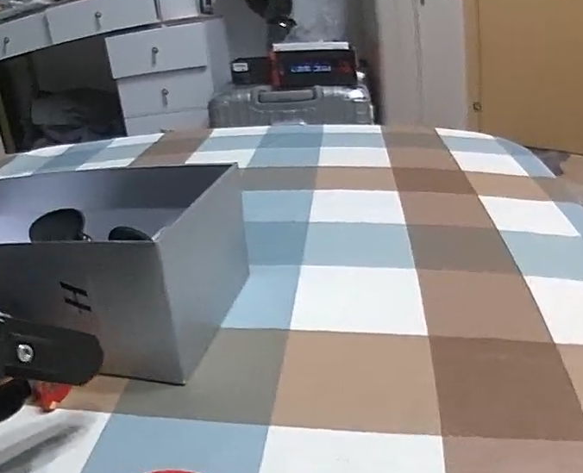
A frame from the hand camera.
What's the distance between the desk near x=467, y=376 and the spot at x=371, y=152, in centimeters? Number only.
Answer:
32.7
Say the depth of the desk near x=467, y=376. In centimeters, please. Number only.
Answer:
20.7
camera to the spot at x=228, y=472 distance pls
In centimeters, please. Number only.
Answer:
16.5
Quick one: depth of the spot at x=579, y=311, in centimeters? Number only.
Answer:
25.2
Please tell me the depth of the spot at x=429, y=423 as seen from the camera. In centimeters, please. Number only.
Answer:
18.4
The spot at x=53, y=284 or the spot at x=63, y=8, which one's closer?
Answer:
spot at x=53, y=284
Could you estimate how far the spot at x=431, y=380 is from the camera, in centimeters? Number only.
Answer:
20.7
